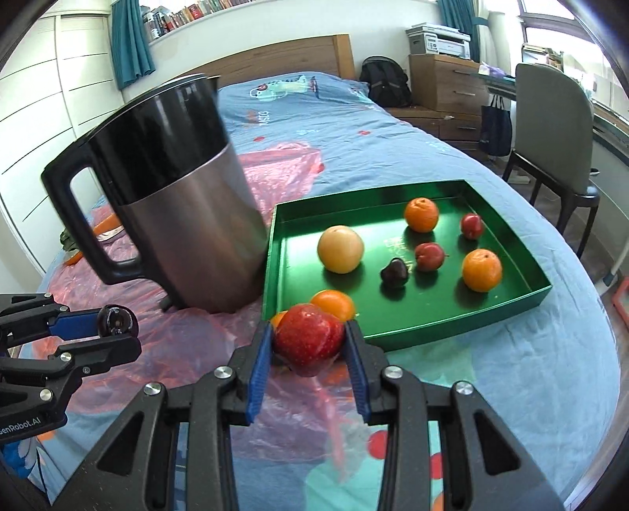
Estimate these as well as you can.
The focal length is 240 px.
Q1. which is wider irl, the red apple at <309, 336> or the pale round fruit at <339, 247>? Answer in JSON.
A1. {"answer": "pale round fruit"}

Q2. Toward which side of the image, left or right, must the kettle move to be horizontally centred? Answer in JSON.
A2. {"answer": "right"}

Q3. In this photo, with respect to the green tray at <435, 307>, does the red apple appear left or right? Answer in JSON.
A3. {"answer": "left"}

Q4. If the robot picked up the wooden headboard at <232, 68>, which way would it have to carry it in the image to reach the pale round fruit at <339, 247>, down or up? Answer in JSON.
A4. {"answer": "down"}

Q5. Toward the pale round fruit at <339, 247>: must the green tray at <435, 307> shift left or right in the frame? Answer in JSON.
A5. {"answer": "left"}

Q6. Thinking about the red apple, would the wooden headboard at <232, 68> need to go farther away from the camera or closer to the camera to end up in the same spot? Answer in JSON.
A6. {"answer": "closer"}

